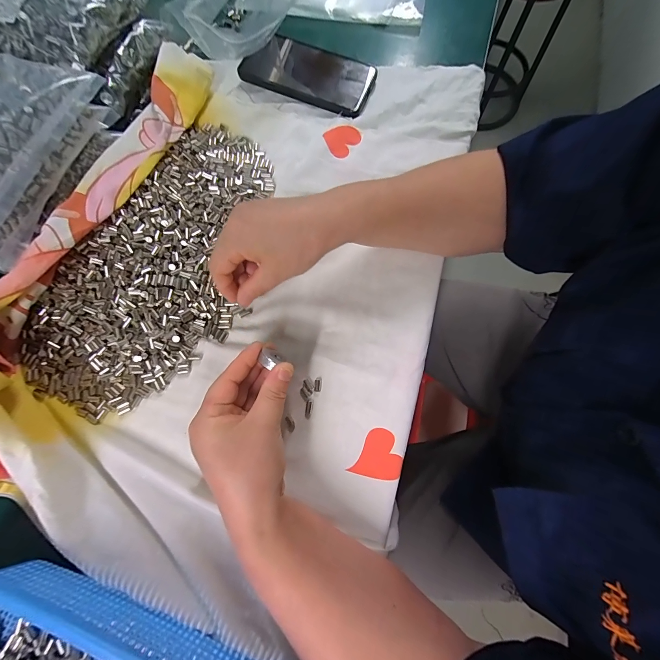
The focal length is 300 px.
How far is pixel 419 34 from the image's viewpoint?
410 millimetres

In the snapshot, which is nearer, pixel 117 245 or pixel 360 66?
pixel 117 245

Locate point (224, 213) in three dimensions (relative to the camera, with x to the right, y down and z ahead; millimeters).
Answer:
(-115, -127, 331)

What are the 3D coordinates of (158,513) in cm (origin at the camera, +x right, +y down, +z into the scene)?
(-14.0, 15.0, 24.8)

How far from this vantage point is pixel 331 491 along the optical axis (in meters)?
0.26

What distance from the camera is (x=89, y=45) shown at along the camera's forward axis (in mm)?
301

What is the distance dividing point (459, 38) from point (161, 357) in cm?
56.2

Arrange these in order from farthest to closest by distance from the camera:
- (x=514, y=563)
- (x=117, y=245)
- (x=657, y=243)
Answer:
1. (x=117, y=245)
2. (x=514, y=563)
3. (x=657, y=243)

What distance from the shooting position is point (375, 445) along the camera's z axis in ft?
0.89

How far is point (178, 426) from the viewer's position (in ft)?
0.91

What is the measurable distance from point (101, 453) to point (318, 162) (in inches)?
14.44

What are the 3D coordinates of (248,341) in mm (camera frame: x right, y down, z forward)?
(-80, 11, 298)

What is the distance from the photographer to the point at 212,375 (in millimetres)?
290

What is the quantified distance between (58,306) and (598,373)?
457 mm

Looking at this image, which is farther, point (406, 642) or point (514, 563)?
point (514, 563)

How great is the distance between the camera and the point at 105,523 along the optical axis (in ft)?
0.76

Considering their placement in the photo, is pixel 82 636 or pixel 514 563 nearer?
pixel 82 636

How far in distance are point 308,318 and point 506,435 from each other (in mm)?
225

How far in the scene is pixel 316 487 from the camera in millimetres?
260

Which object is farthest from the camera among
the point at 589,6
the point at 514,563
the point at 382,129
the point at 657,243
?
the point at 589,6

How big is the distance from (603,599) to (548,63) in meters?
1.55

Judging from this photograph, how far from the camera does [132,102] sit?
35.5 cm

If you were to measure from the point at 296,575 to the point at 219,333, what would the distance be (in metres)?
0.21
